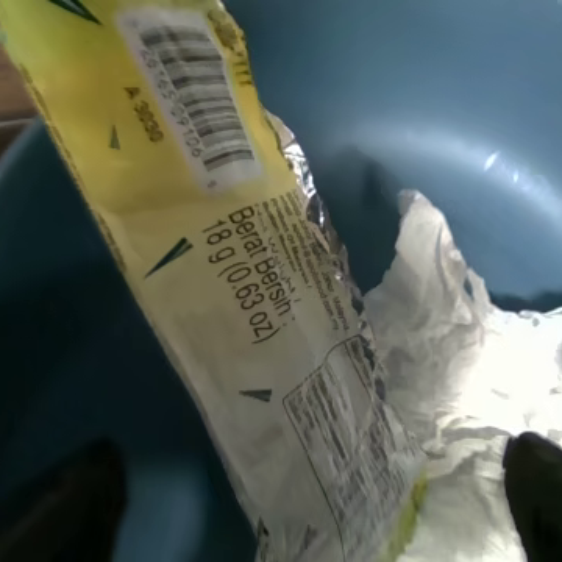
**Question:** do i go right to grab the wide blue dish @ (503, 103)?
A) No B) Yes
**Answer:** B

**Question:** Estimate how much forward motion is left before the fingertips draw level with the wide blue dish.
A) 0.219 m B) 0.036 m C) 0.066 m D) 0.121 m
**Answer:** C

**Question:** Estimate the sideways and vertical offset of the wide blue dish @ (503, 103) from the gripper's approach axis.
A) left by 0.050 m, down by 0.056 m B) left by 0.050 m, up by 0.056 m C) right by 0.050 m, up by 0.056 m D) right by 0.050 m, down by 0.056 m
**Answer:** C

